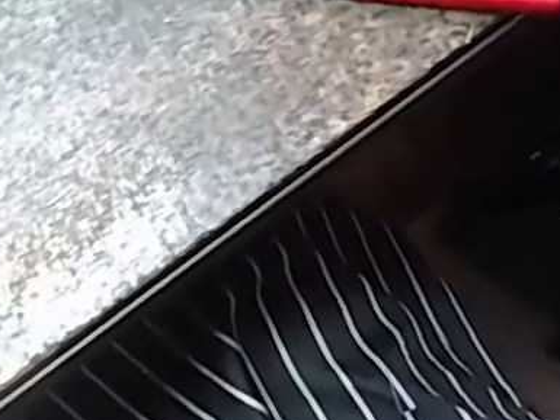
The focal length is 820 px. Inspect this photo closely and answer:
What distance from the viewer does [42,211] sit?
1.280 feet

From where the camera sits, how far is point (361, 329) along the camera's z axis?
1.749 feet

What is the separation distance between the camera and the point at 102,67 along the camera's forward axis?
1.349 feet

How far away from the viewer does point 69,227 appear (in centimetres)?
38.9

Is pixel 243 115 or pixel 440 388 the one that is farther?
pixel 440 388

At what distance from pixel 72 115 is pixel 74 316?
0.328ft

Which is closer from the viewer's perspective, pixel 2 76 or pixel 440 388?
pixel 2 76

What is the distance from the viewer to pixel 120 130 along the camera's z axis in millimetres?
402

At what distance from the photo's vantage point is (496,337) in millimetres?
1210

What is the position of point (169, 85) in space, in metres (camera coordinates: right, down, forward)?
(-0.056, -0.063, 0.409)

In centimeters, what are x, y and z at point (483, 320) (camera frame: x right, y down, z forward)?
(28.1, 15.2, 121.0)

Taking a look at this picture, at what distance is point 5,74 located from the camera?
40.7 centimetres

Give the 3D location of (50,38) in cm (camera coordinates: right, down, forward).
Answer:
(-12.0, -8.9, 41.4)

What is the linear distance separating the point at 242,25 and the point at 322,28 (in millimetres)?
41

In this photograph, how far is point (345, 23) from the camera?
1.388 feet

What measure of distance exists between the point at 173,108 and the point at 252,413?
190 mm

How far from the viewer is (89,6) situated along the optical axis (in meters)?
0.42

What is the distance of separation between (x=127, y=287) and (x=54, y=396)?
169mm

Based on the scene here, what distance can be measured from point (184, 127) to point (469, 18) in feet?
0.51

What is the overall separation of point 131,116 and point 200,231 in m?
0.07

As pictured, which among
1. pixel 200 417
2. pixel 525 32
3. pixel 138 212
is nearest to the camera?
pixel 138 212

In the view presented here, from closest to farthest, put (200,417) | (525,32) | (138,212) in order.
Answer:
1. (138,212)
2. (200,417)
3. (525,32)
